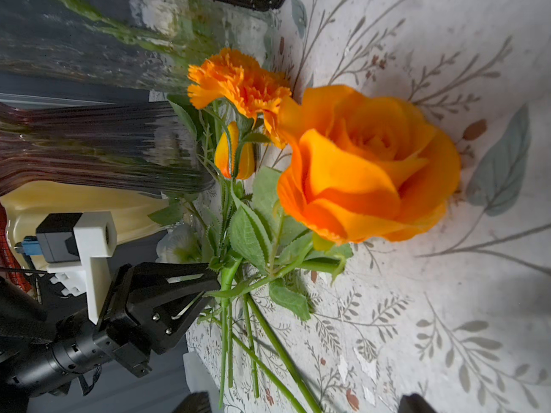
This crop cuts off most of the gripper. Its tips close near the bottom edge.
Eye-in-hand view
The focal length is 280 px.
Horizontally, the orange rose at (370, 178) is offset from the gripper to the right.
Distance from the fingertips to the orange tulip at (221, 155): 8.1 inches.
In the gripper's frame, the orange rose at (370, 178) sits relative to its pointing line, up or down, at 2.6 inches up.
